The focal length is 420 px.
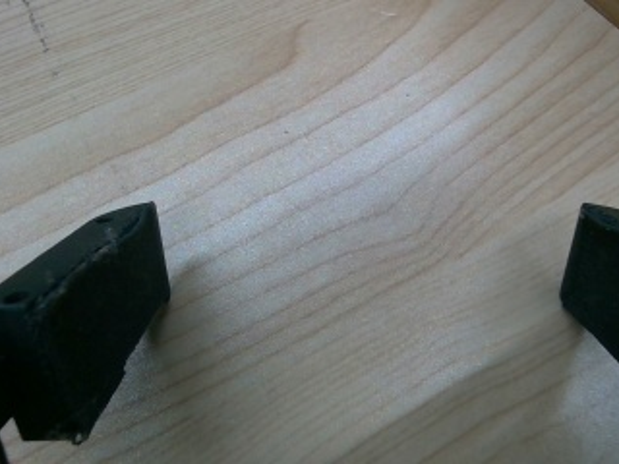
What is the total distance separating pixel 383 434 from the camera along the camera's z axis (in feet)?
0.28

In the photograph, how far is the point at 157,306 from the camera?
9.0cm

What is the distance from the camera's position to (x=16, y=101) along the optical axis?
12.1cm

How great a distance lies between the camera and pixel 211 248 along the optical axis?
101mm

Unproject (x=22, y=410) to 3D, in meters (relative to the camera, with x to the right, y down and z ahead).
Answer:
(-0.040, 0.025, 0.060)

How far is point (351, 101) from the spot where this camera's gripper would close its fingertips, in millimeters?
39

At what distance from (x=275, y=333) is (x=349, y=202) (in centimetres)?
3.6

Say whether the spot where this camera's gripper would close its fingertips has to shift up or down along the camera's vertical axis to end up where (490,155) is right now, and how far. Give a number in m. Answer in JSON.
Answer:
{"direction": "up", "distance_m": 0.022}

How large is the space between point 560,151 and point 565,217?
0.02 meters

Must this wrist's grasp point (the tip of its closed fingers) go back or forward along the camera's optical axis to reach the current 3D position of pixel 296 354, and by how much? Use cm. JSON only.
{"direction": "back", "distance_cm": 2.0}

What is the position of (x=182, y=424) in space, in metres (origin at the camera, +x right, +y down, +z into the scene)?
(-0.026, 0.039, 0.087)

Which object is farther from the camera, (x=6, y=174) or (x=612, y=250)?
(x=6, y=174)

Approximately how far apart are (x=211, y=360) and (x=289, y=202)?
4.1 cm

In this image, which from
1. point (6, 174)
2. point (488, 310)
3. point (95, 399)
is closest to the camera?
point (95, 399)

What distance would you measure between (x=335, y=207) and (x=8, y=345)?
69 millimetres

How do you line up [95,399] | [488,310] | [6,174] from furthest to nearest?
[6,174] > [488,310] > [95,399]

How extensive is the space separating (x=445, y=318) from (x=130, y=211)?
0.07m

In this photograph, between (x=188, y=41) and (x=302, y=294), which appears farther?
(x=188, y=41)

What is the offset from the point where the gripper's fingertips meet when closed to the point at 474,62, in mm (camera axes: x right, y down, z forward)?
(32, -51, 8)

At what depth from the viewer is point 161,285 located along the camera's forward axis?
8.9 cm

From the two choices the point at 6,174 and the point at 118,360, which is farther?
the point at 6,174

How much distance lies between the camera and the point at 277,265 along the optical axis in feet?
0.32

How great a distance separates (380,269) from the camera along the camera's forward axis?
0.318 feet

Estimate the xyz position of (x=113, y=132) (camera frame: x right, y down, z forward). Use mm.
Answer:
(-53, -27, 116)

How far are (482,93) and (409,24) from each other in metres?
0.03

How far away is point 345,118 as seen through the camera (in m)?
0.11

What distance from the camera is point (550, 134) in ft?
0.36
